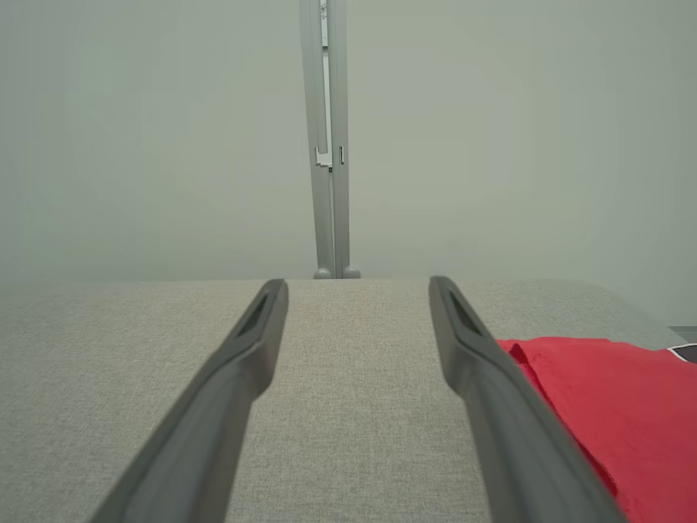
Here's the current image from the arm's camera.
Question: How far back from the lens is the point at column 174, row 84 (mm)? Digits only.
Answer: 651

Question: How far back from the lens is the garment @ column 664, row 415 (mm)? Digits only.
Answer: 204

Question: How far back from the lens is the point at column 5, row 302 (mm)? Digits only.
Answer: 450

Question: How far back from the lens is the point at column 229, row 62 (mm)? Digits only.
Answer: 636

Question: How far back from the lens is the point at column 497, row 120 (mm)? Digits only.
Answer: 678

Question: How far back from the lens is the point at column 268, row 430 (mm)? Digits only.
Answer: 265

